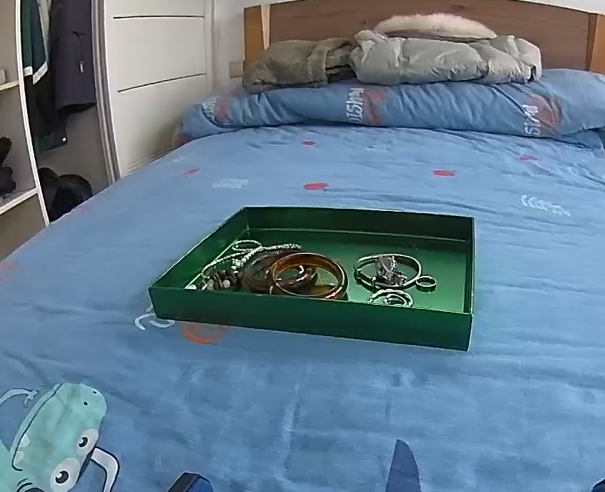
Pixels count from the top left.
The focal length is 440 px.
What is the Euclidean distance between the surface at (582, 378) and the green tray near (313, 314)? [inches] 8.7 inches
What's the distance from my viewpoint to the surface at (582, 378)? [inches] 10.8 inches
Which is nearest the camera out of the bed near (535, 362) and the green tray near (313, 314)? The bed
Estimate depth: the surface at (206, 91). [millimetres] 2059 millimetres
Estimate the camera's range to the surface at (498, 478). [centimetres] 21.1 centimetres
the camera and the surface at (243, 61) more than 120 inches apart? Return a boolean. False
